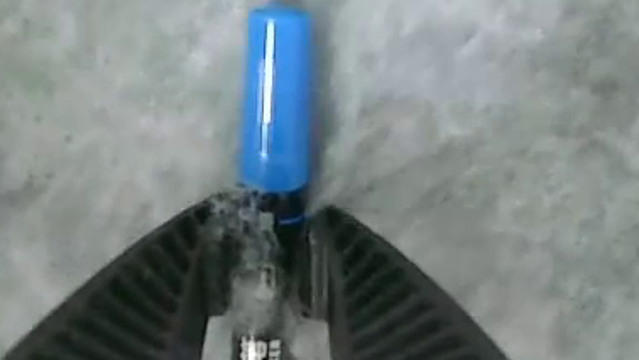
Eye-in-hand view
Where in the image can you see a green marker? Not in this picture.
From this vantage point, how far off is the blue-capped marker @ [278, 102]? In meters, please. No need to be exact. 0.13
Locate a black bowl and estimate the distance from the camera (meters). Black bowl not found.
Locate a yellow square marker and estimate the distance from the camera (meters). Yellow square marker not visible.
